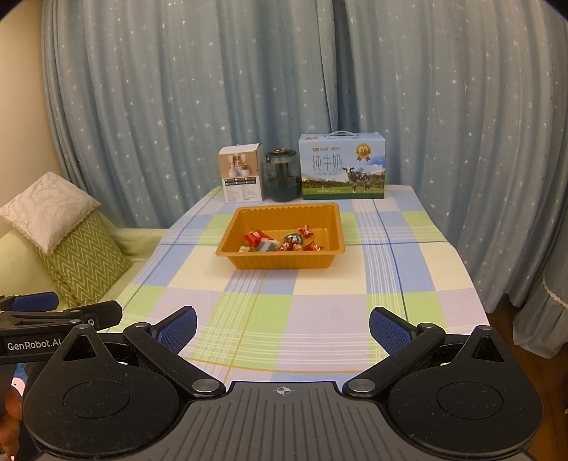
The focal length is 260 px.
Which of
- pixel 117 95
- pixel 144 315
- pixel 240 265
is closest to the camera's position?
pixel 144 315

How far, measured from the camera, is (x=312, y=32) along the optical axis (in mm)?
700

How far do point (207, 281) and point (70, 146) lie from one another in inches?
52.43

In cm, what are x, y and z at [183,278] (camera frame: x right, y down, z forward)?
(-23.9, 8.1, 60.1)

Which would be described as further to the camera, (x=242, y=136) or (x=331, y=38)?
(x=242, y=136)

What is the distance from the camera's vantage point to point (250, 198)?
91.5cm

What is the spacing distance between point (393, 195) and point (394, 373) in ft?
2.958

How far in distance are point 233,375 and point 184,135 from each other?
40.36 inches

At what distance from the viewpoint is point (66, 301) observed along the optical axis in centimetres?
93.8

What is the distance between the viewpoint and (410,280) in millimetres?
514

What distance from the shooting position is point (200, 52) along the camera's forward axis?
2.680 ft

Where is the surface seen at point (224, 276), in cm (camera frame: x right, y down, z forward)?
(-13.6, 7.1, 59.9)

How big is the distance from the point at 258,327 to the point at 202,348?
109 millimetres

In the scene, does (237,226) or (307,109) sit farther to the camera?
(307,109)

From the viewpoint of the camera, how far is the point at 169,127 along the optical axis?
1.029 meters

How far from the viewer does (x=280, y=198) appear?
889 mm

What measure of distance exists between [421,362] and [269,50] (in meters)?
1.109

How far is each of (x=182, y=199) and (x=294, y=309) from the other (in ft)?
3.153

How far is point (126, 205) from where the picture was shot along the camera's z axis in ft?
4.329

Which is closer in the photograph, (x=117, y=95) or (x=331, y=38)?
(x=331, y=38)

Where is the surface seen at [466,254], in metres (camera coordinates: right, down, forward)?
(0.983, 0.048, 1.181)

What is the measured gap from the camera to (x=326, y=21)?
2.189ft

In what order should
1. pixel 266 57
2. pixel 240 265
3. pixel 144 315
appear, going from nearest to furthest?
1. pixel 144 315
2. pixel 240 265
3. pixel 266 57
